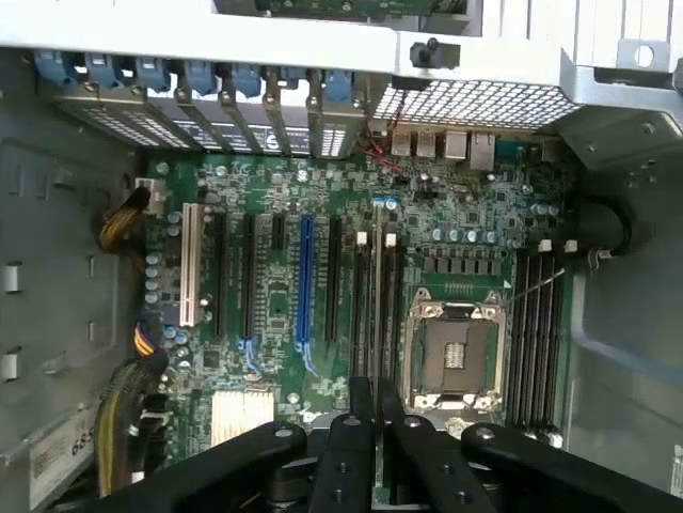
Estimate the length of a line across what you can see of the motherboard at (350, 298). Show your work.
Physical size ≈ 28.1 cm
Endpoints: (142, 308), (517, 291)
Size in the image = √((517 − 142)² + (308 − 291)²) = 375 px
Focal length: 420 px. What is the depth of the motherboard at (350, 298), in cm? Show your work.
Distance = focal length × physical size / size in the image = 420 × 28.1 / 375 = 31.5 cm
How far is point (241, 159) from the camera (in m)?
0.305
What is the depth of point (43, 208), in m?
0.200
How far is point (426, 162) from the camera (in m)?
0.313
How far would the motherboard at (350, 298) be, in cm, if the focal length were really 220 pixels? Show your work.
Distance = focal length × physical size / size in the image = 220 × 28.1 / 375 = 16.5 cm
